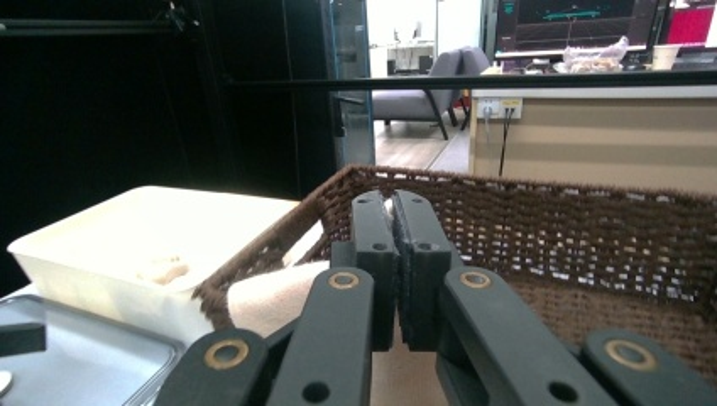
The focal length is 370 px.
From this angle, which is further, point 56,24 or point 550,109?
point 550,109

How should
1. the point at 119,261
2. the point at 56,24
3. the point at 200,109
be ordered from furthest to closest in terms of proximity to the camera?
the point at 200,109 > the point at 56,24 > the point at 119,261

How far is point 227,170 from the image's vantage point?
1.639m

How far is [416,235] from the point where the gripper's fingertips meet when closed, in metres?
0.028

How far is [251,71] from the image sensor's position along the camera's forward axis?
1.486 meters

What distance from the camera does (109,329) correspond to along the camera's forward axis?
1.295 ft

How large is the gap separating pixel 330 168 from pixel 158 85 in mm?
751

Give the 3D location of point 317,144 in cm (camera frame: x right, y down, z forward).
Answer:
(-17.3, -25.8, 160.8)

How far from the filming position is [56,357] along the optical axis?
36.3 centimetres

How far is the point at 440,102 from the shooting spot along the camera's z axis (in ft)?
10.672

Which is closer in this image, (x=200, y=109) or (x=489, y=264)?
(x=489, y=264)

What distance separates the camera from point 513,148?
4.963 feet

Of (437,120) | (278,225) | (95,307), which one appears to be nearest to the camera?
(278,225)

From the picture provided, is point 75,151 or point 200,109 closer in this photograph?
point 75,151

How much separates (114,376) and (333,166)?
53.94 inches

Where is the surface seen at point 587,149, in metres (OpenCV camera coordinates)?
(0.888, -0.208, 1.400)

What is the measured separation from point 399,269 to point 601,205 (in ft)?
1.157

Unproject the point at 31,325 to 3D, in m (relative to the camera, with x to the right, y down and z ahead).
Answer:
(-0.261, 0.098, 0.292)

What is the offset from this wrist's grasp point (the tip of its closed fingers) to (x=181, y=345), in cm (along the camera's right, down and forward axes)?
(-18.3, 13.3, 25.1)

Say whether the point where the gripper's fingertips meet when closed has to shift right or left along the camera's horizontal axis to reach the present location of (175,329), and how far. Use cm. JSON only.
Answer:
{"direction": "left", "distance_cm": 18.7}

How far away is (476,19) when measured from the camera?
4.179 meters

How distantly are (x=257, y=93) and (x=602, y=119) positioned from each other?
4.376ft

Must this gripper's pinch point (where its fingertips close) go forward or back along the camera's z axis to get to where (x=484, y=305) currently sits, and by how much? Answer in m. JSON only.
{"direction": "back", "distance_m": 0.047}

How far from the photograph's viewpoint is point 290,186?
167.1 centimetres

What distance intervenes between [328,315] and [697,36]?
195.0 cm

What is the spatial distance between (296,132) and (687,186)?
4.918 ft

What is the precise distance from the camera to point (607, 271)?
37.8 centimetres
